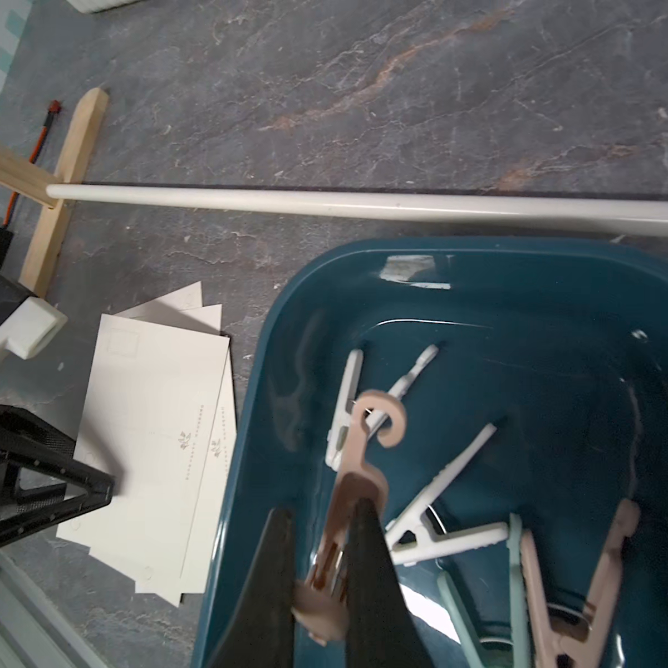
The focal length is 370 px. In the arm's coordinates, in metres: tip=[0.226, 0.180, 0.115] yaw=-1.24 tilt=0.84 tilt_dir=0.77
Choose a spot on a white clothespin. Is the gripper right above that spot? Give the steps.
White clothespin: at (432, 546)
Spot straight below the gripper: (317, 536)
Gap right in the picture: about 0.012 m
Gap up in the picture: about -0.022 m
Picture right, in the arm's axes = (cos(yaw), sin(yaw)) = (cos(-1.24), sin(-1.24)) = (0.325, -0.946)
Picture up, in the arm's axes = (-sin(yaw), cos(yaw)) = (0.946, 0.325)
Move = gap right * picture right + gap up * picture up = 0.012 * (0.325, -0.946) + (-0.022) * (0.946, 0.325) = (-0.017, -0.019) m
Goal = tip + move = (0.226, 0.180) + (-0.017, -0.019) = (0.209, 0.161) m
Length of the move = sqrt((-0.017)^2 + (-0.019)^2) = 0.025 m
Lined up (within 0.02 m)? 0.025 >= 0.02, so no
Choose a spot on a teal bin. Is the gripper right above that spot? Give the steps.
Teal bin: at (625, 379)
Spot straight below the gripper: (317, 536)
Gap right in the picture: about 0.096 m
Gap up in the picture: about 0.045 m
Picture right, in the arm's axes = (cos(yaw), sin(yaw)) = (cos(-1.24), sin(-1.24)) = (0.325, -0.946)
Picture up, in the arm's axes = (-sin(yaw), cos(yaw)) = (0.946, 0.325)
Move = gap right * picture right + gap up * picture up = 0.096 * (0.325, -0.946) + 0.045 * (0.946, 0.325) = (0.074, -0.076) m
Goal = tip + move = (0.226, 0.180) + (0.074, -0.076) = (0.300, 0.104) m
Length of the move = sqrt(0.074^2 + (-0.076)^2) = 0.106 m
Lined up (within 0.02 m)? 0.106 >= 0.02, so no
